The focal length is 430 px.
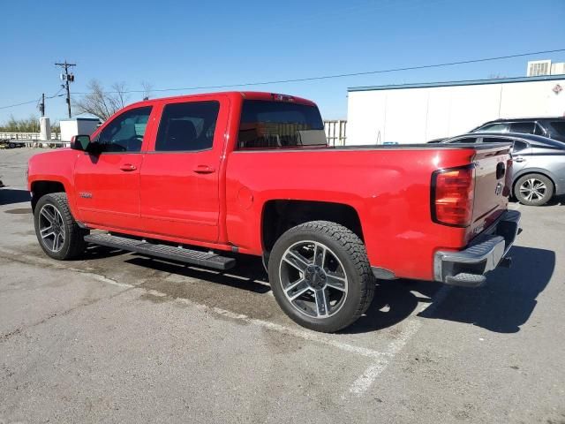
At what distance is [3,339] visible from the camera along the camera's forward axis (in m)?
3.53

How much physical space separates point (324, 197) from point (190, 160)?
150 cm

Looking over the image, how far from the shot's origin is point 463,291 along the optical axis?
4453 millimetres

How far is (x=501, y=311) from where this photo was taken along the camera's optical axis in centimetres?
395

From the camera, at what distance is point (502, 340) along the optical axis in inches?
134

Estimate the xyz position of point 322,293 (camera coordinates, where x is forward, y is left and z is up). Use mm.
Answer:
(3588, -331, -674)

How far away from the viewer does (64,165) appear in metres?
5.44

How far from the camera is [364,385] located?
2.83m

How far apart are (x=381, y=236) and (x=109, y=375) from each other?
2134mm

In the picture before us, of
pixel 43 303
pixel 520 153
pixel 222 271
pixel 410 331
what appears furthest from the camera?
pixel 520 153

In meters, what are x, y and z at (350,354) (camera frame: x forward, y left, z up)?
(3.22, -0.50, -1.06)

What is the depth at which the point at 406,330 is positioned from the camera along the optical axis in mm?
3617

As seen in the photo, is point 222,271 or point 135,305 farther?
point 222,271

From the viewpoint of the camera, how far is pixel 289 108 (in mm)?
4852

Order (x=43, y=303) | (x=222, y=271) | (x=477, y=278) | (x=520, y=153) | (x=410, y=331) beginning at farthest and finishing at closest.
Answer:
(x=520, y=153) → (x=222, y=271) → (x=43, y=303) → (x=410, y=331) → (x=477, y=278)

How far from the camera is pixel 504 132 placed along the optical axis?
10.4 metres

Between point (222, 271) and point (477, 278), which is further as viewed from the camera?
point (222, 271)

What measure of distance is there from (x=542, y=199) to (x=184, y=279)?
8.08 m

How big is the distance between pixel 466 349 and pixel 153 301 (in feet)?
9.37

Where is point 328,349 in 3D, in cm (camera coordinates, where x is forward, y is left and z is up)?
(331, -35, -104)

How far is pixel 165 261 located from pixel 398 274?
350cm

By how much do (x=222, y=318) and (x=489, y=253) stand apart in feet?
7.38

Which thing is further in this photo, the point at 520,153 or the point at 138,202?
the point at 520,153
